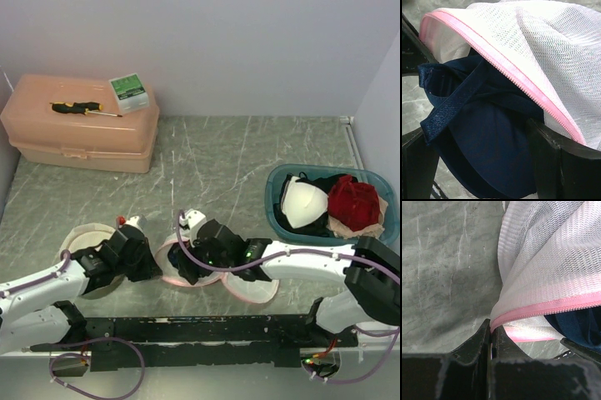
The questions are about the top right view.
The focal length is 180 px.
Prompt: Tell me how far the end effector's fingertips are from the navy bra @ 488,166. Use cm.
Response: Approximately 3.5cm.

